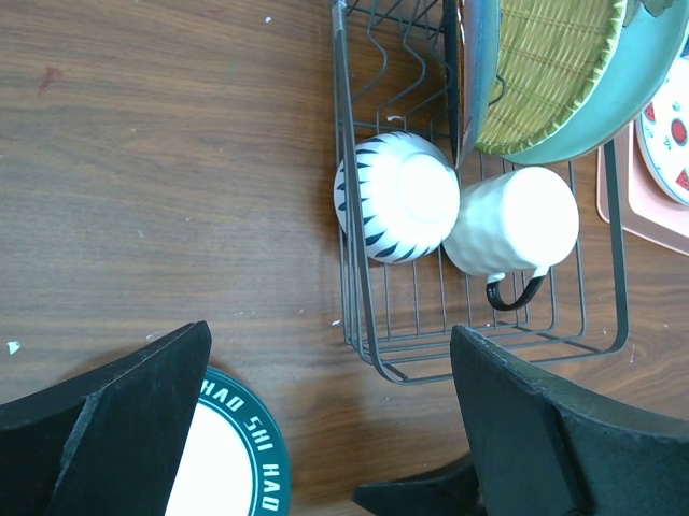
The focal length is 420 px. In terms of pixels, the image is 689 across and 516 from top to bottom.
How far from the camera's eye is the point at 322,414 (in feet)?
1.190

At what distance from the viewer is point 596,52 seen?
0.975ft

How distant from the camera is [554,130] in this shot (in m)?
0.321

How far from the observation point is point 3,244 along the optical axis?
278 millimetres

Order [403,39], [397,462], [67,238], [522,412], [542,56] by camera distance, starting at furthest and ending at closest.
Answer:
[403,39] > [397,462] > [542,56] > [67,238] > [522,412]

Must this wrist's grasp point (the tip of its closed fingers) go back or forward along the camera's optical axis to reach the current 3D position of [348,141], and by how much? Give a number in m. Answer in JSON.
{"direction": "forward", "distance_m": 0.138}

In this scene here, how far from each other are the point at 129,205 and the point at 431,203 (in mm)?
229

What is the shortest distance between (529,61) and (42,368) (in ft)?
1.465

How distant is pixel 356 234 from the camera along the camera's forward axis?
282mm

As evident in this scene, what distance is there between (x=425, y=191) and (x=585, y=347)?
319 millimetres

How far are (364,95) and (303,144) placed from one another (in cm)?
8.3

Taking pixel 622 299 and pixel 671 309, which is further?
pixel 671 309

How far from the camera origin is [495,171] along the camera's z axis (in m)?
0.462

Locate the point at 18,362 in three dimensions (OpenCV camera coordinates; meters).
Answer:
(-0.223, 0.068, 0.278)

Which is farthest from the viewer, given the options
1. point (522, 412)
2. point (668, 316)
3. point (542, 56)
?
point (668, 316)

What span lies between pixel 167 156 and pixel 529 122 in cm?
29.6

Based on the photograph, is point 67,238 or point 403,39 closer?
point 67,238

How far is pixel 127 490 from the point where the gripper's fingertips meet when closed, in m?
0.074

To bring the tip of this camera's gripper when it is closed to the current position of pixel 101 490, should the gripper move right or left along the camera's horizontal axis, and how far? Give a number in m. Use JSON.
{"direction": "left", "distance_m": 0.042}

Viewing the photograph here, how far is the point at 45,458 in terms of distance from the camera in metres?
0.068

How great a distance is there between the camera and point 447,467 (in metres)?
0.304

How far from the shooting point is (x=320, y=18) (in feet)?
1.274

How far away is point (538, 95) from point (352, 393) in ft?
0.989

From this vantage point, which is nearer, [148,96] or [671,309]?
[148,96]

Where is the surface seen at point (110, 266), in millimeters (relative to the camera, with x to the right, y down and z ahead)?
(-176, 3, 304)

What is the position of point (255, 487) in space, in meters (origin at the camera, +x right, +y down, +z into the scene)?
(-0.073, 0.173, 0.318)

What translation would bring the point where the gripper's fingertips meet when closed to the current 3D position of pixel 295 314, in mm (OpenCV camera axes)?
(-40, 21, 210)
